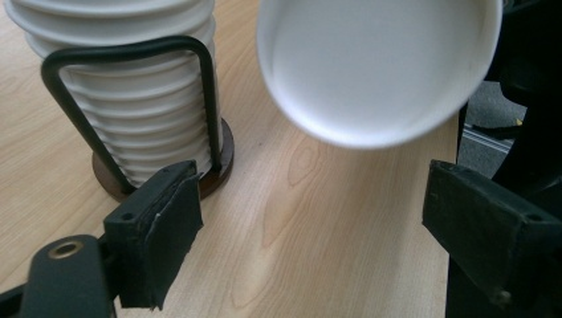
Give me the difference in range between the point at <247, 105> and the point at <325, 306>, the first being farther. Measure in mm.
=> 101 mm
Which of these two is further from the camera: the point at <39, 72>, the point at <74, 139>?
=> The point at <39, 72>
Could you check if the point at <101, 145> is closer to the camera than 400 mm?
=> Yes
How far from the point at <223, 151> is the point at <325, 306> (mm)?
=> 136 mm
400 mm: is the point at <223, 151> farther than that from the camera?
=> No
how far away is the point at <33, 28> from the camera in this shot
Measure in mm.
=> 114 mm
